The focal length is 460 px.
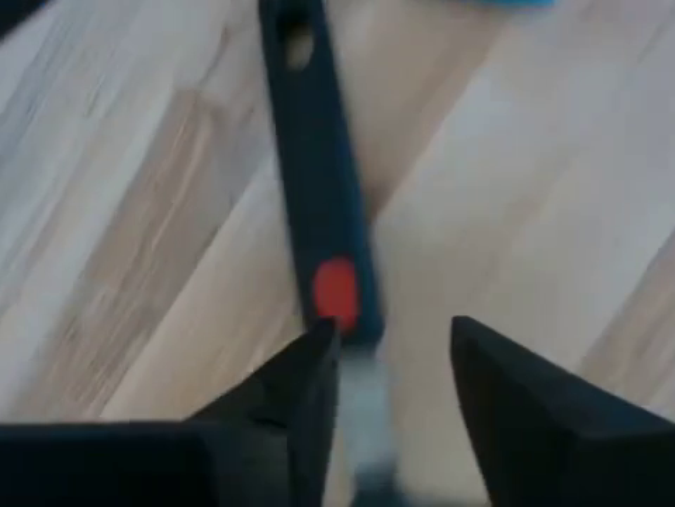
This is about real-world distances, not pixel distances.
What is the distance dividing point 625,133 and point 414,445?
0.13m

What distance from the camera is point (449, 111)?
0.508ft

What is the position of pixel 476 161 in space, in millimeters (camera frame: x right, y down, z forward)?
(48, -32, 155)

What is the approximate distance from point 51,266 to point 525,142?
172mm

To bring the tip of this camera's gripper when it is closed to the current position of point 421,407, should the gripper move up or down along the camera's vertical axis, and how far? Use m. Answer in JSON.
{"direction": "down", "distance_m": 0.035}

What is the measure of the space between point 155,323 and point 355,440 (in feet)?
0.27

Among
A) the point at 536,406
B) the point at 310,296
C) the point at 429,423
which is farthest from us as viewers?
the point at 429,423

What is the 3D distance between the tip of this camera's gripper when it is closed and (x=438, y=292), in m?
0.05

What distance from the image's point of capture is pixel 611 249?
0.503 ft

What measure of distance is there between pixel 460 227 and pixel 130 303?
120mm

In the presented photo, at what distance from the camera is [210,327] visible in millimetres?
163

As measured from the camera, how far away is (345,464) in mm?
162

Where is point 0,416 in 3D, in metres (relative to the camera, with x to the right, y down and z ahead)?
(-0.123, 0.059, 0.169)

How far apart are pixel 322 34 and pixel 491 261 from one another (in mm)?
92

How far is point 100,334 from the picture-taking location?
16.6 centimetres

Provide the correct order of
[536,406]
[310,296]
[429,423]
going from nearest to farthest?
[536,406] < [310,296] < [429,423]

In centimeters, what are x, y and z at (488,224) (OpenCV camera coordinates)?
(5.2, -1.0, 15.5)

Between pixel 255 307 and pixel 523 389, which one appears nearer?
pixel 523 389

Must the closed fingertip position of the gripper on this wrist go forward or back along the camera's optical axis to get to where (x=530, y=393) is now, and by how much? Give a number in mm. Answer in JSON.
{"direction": "back", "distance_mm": 42}

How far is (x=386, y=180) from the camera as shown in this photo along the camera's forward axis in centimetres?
15.7

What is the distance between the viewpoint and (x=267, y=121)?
15.9 centimetres

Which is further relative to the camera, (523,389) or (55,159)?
(55,159)

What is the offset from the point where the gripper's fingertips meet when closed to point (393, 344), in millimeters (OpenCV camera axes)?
(5, 12, 51)

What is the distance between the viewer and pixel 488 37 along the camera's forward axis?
15.3 cm

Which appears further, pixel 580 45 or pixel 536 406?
pixel 580 45

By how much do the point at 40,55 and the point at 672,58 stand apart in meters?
0.22

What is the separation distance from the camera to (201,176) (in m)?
0.16
